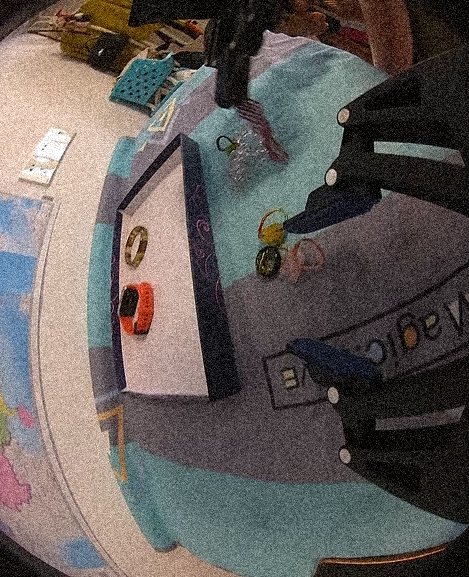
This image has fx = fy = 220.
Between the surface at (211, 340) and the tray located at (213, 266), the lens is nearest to the surface at (211, 340).
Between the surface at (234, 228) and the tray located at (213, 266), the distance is 37 mm.
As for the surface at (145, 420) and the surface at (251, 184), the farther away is the surface at (145, 420).
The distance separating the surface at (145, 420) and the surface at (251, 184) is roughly 307 mm.
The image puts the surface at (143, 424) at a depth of 246 mm.
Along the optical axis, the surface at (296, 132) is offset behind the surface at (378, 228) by 46 mm.
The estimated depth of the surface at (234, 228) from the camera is 185 mm.
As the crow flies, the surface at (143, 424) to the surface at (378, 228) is 338 mm.
